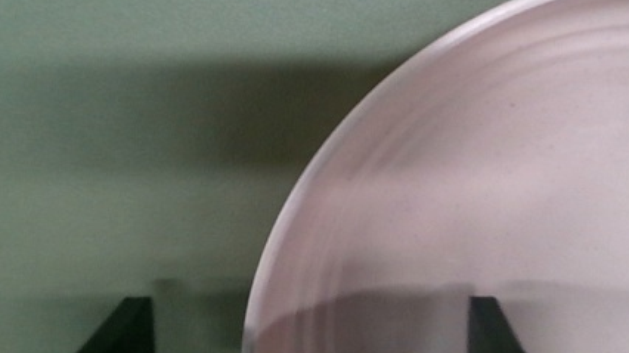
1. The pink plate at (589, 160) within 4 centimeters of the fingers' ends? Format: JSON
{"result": false}
